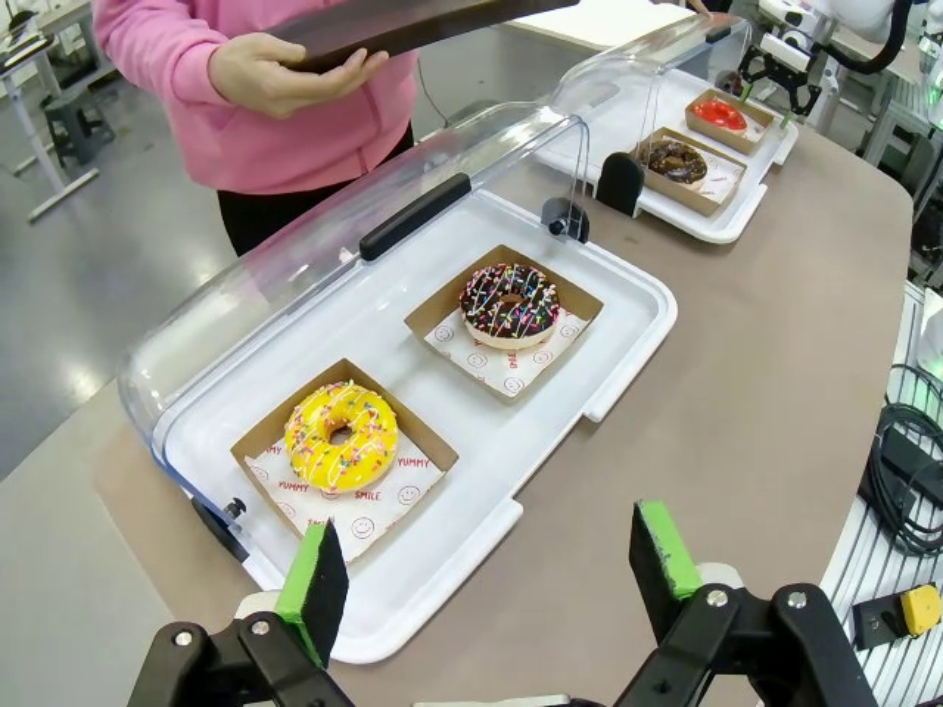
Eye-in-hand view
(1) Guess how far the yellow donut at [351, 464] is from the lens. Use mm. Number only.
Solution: 401
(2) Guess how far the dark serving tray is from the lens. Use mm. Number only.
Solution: 419
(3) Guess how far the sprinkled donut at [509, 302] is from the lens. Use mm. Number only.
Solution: 485
